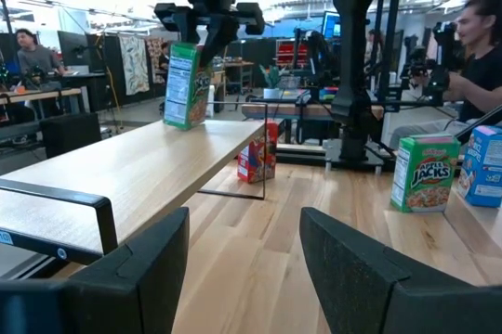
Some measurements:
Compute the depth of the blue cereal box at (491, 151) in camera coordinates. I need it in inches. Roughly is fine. It's 19 inches away.
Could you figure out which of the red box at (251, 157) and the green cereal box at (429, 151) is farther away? The more distant is the red box.
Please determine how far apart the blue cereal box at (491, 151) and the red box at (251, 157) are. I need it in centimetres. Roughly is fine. About 40 centimetres apart.
